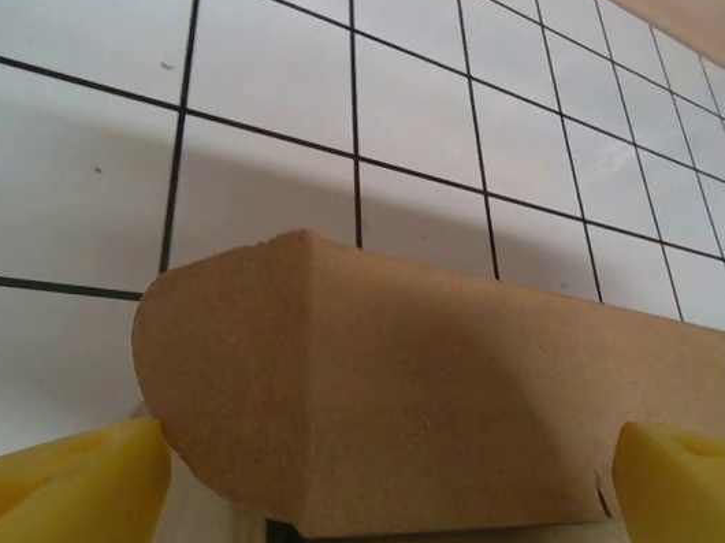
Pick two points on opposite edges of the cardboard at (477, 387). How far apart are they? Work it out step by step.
Physical span: about 4.9 cm
Edge pixels: (444, 529), (502, 283)
Span in pixels = sqrt((502 - 444)^2 + (529 - 283)^2) = 253 px
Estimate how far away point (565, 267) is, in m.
0.386
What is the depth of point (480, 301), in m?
0.109
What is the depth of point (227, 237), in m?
0.260
